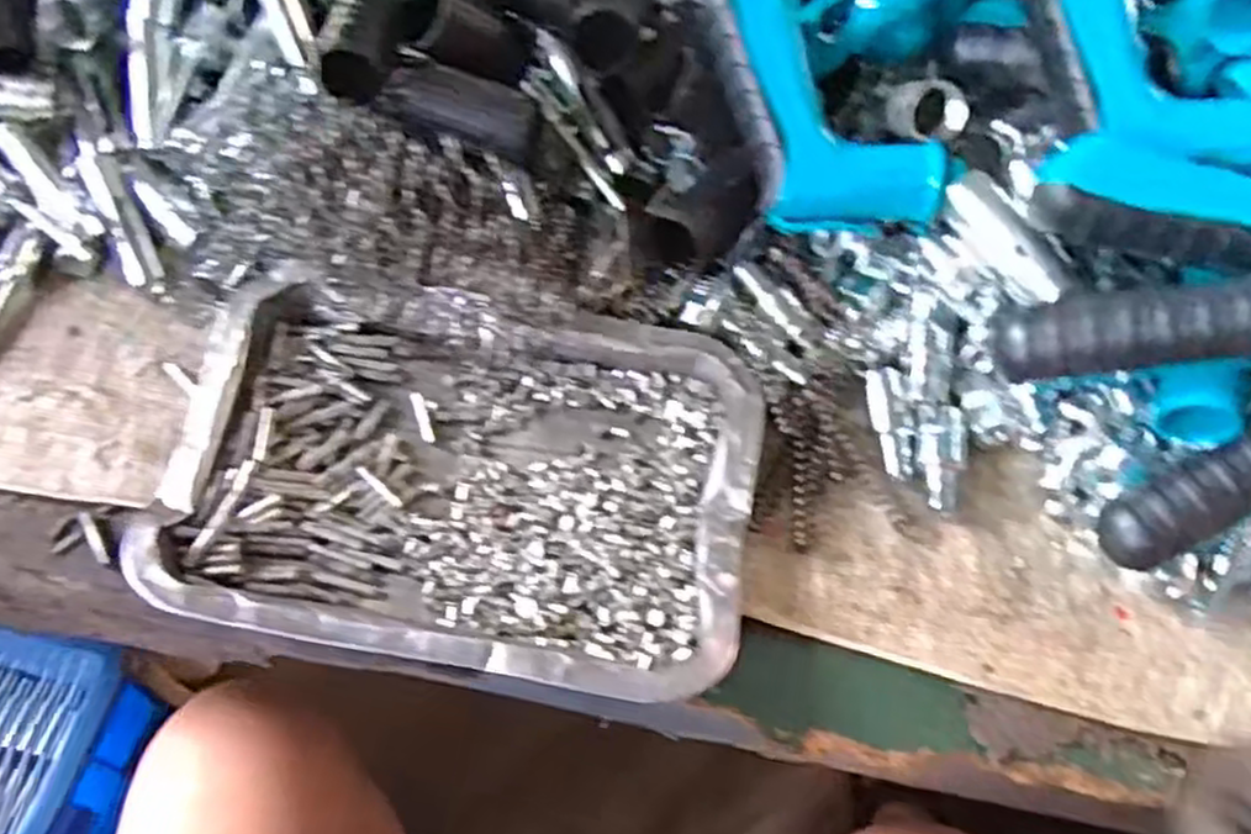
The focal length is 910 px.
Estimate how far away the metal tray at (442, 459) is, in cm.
39.6
